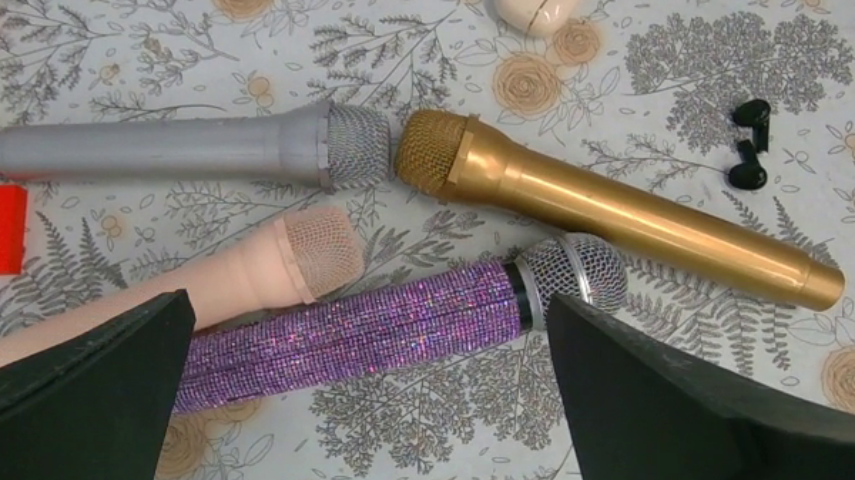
If the red block at x=0, y=200 were nudged slightly to the right in the image, would the gap between it and the gold microphone in the photo shrink?
yes

If the arm was aimed at the gold microphone but stopped at the red block at x=0, y=200, on which side of its target did it miss, left or right?
left

